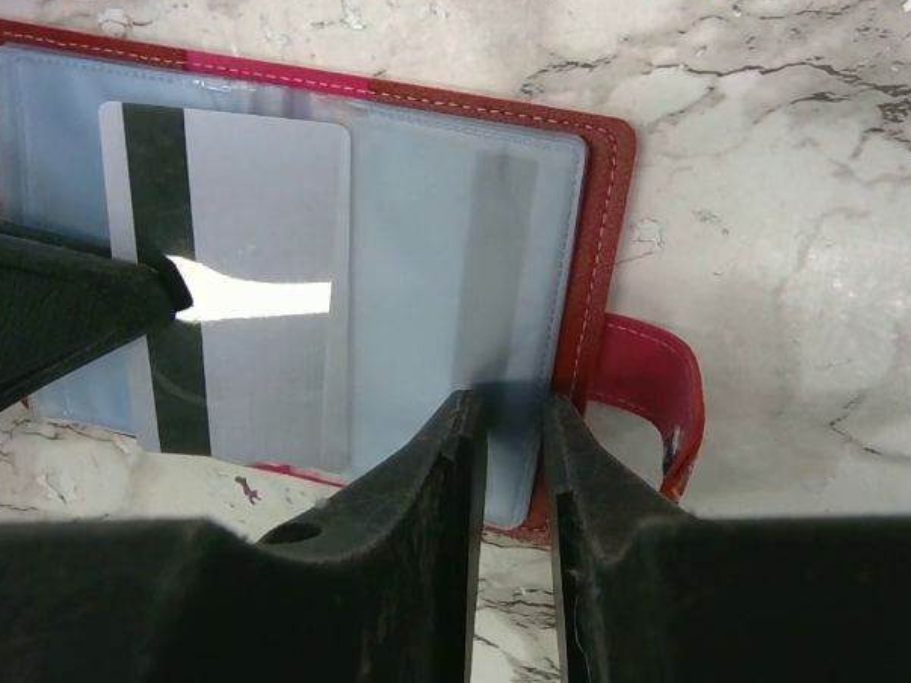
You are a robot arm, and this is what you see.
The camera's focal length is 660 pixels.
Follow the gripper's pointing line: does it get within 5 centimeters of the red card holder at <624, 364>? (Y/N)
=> Y
